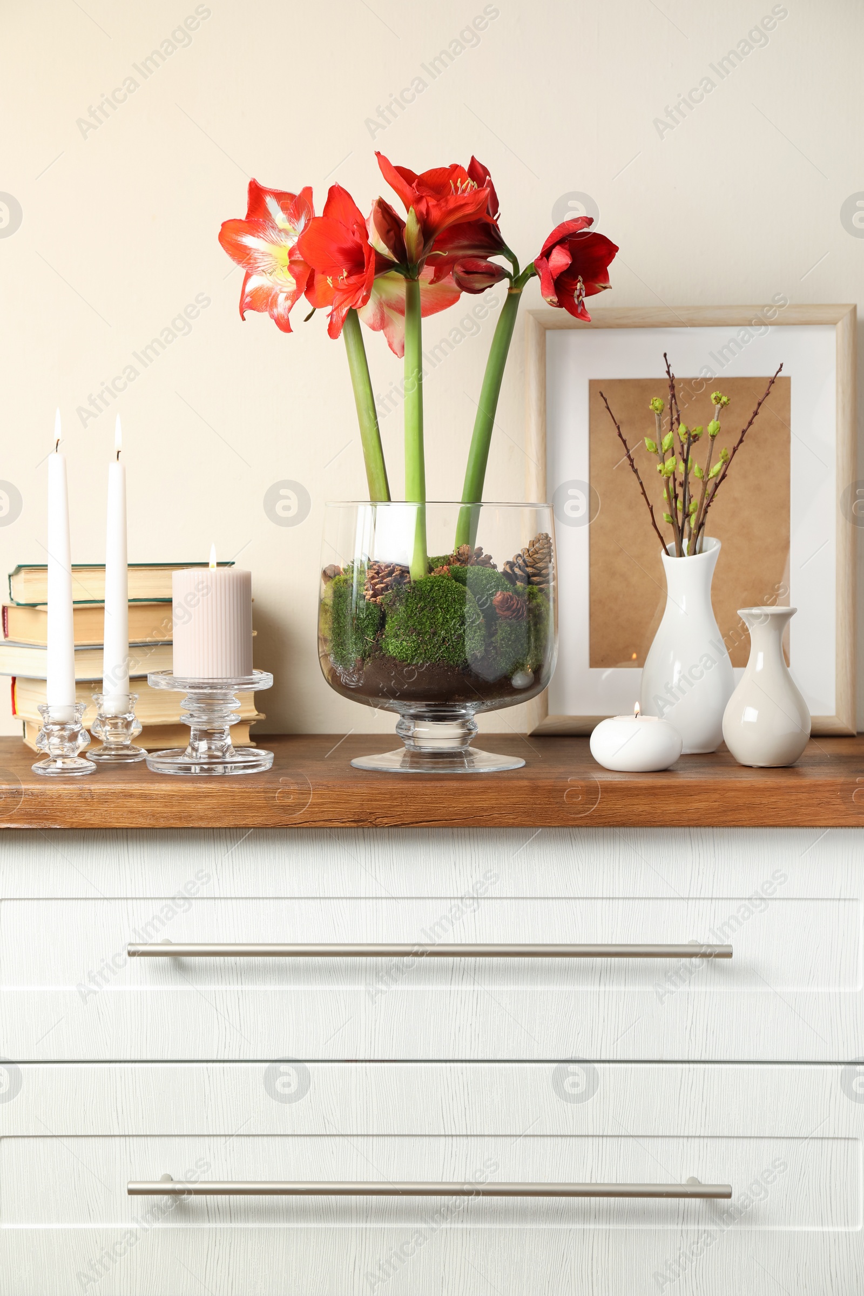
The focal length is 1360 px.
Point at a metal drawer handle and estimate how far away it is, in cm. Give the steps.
Location: (426, 951)
Edges: (131, 951), (727, 951)
Apparent size = 727 - 131 = 596 px
Physical size: about 46.9 cm
Depth = focal length * physical size / apparent size = 1360 * 46.9 / 596 = 107.0 cm
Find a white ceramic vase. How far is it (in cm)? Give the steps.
Location: (688, 656)
Edges: (686, 755), (706, 537)
Apparent size = sqrt((706 - 686)^2 + (755 - 537)^2) = 219 px
Physical size: about 20.2 cm
Depth = focal length * physical size / apparent size = 1360 * 20.2 / 219 = 125.4 cm
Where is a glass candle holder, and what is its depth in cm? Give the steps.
Location: (210, 726)
Edges: (206, 773), (213, 679)
Apparent size = sqrt((213 - 206)^2 + (773 - 679)^2) = 94 px
Physical size: about 8.0 cm
Depth = focal length * physical size / apparent size = 1360 * 8.0 / 94 = 115.7 cm
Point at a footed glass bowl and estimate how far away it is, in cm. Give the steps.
Location: (438, 620)
Edges: (436, 773), (440, 503)
Apparent size = sqrt((440 - 436)^2 + (773 - 503)^2) = 270 px
Physical size: about 22.6 cm
Depth = focal length * physical size / apparent size = 1360 * 22.6 / 270 = 113.8 cm
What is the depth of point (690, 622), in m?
1.255
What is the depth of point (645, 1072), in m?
1.076
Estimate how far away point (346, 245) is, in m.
1.101
